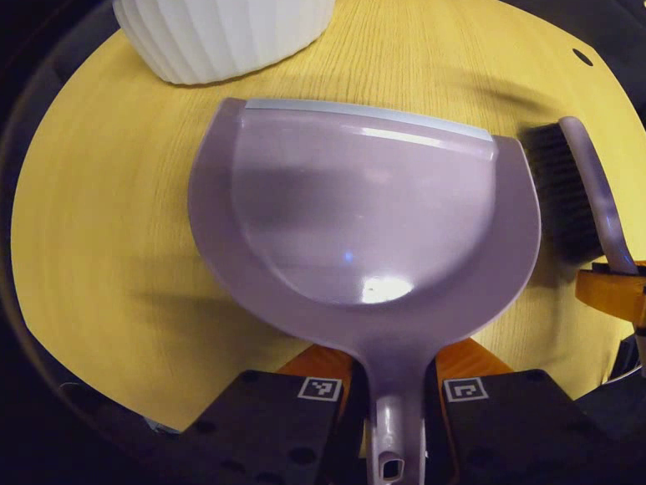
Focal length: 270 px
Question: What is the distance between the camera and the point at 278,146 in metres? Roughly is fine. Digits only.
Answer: 0.15

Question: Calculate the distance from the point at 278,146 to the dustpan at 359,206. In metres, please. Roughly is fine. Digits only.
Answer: 0.06

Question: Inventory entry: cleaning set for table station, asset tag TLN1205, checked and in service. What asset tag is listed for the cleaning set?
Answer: The asset tag listed for the cleaning set is TLN1205.

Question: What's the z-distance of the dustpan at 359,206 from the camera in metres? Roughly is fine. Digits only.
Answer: 0.15

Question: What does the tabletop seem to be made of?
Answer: It seems to be made of wood or a wood-look laminate.

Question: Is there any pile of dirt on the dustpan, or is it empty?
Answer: It's empty.

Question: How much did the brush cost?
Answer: The photo can't show that.

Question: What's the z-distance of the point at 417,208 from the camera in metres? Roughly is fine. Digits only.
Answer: 0.14

